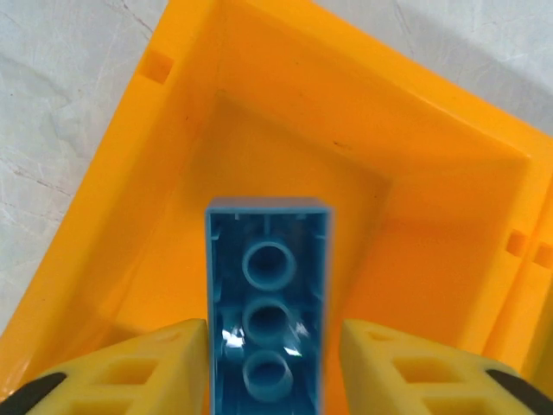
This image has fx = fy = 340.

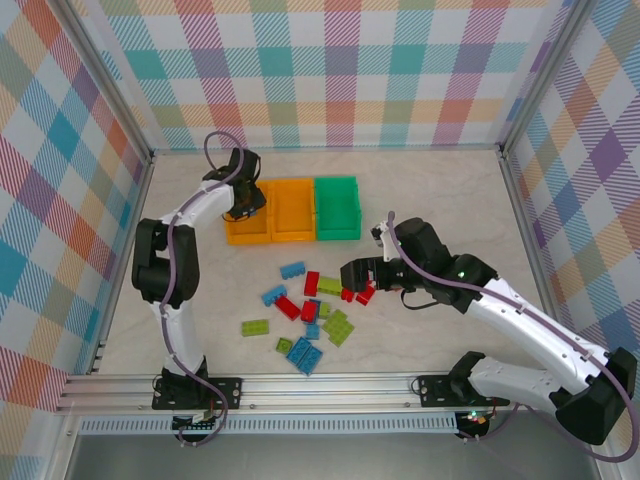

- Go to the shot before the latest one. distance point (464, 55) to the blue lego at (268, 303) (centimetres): 17.8
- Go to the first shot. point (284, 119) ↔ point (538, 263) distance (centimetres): 10.4
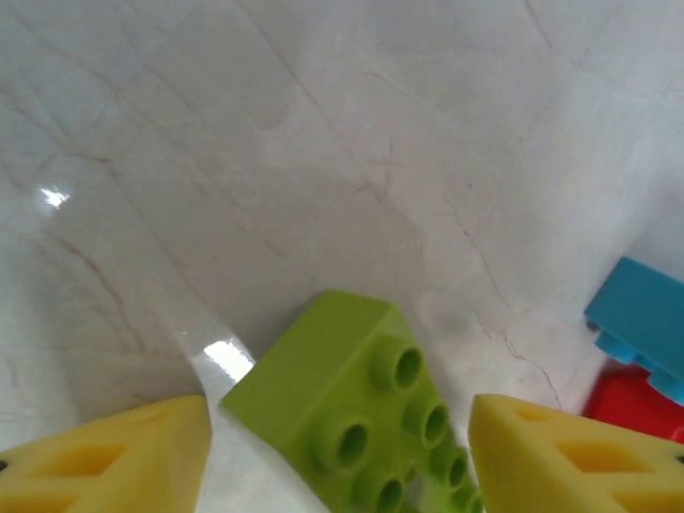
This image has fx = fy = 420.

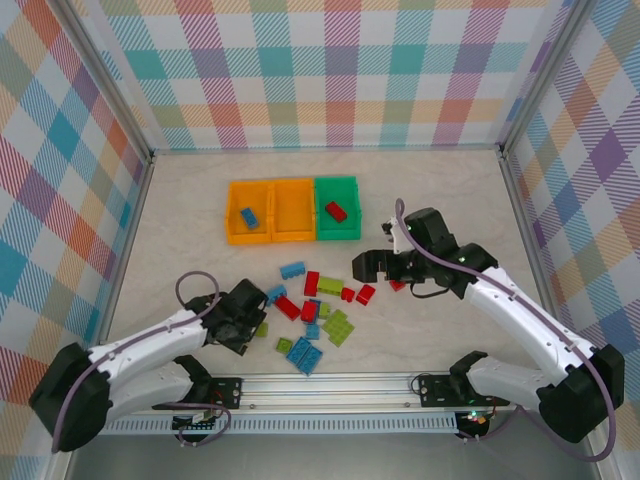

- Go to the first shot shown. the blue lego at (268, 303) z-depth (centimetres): 9.0
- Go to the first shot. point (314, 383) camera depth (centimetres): 9.1
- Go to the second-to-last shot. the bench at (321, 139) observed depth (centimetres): 7.3
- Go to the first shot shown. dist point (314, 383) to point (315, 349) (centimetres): 0.9
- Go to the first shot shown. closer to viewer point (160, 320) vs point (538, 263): point (538, 263)
